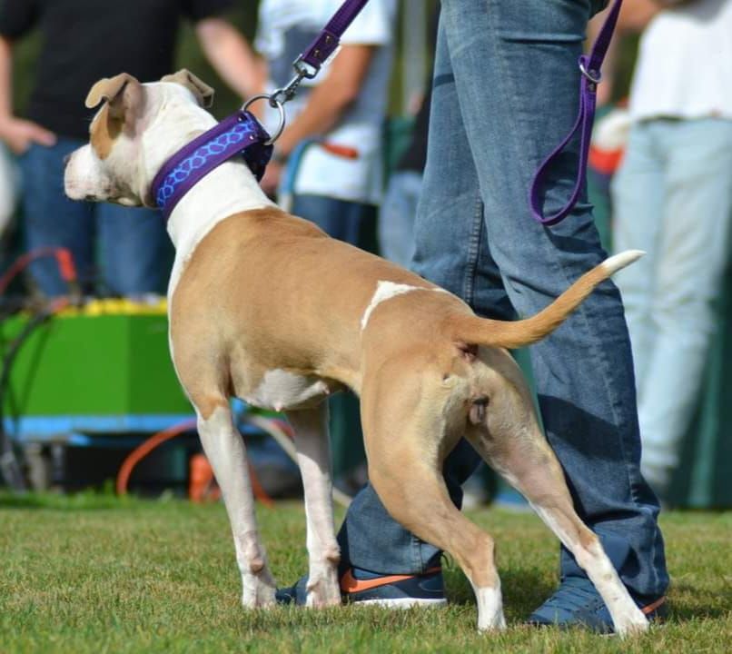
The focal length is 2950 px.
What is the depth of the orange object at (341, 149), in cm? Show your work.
Opposite edges: (319, 146), (359, 154)
Physical size: about 18.2 cm
Size in pixels = sqrt((359 - 319)^2 + (154 - 146)^2) = 41 px
Distance = focal length * physical size / size in pixels = 2950 * 18.2 / 41 = 1309.5 cm
